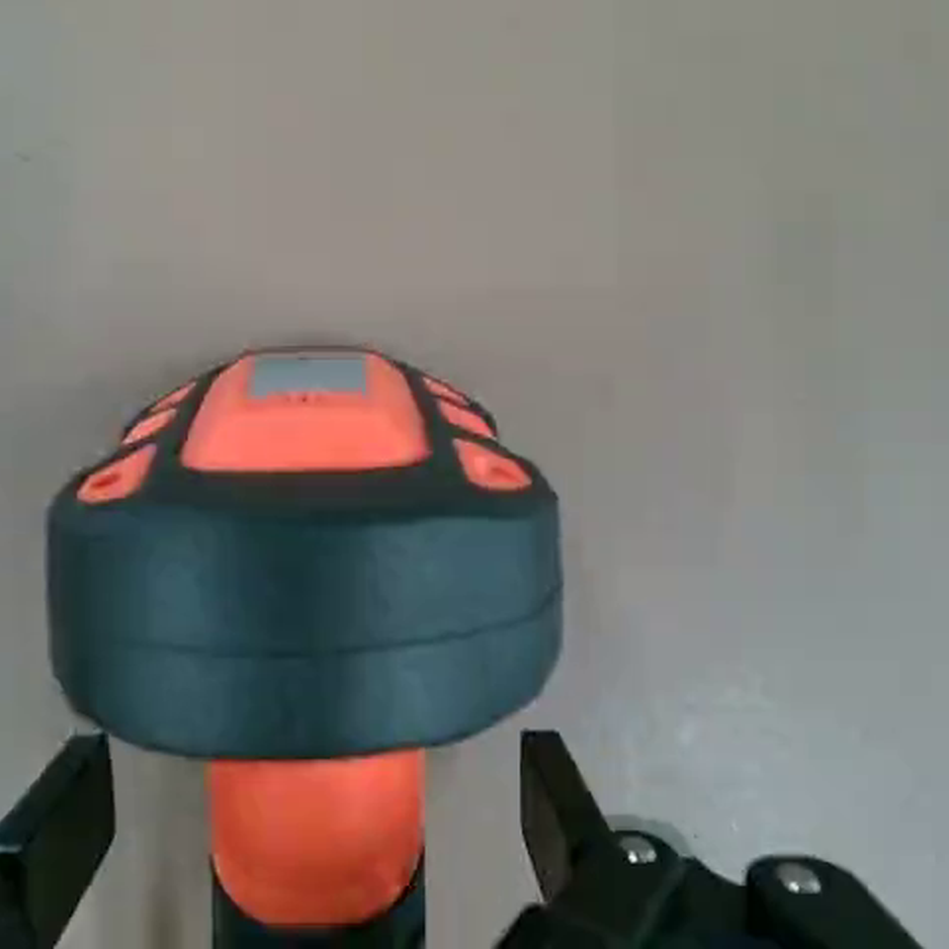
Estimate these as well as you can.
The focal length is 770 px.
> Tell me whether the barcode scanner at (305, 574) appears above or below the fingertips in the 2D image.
above
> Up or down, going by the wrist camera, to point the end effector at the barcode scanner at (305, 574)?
up
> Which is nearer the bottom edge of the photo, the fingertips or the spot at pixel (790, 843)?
the spot at pixel (790, 843)
